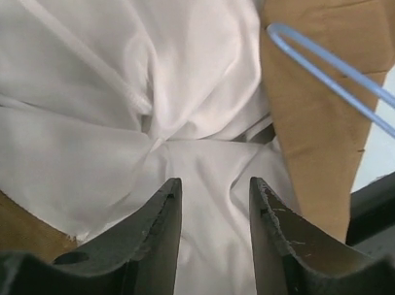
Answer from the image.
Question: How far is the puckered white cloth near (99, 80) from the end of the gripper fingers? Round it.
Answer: 0.07 meters

